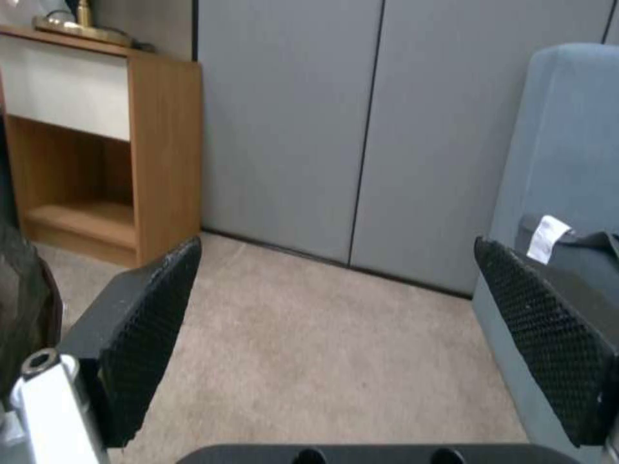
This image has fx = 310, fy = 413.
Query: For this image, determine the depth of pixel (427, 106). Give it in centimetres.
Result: Depth: 88.6 centimetres.
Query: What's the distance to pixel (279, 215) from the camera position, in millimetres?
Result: The depth is 1080 millimetres.
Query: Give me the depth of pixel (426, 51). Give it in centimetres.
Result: About 84.6 centimetres from the camera.
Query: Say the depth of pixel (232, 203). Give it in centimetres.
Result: The depth is 109.9 centimetres.
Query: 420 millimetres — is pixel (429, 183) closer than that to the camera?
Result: No
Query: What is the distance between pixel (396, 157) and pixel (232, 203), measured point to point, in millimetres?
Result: Roughly 562 millimetres.
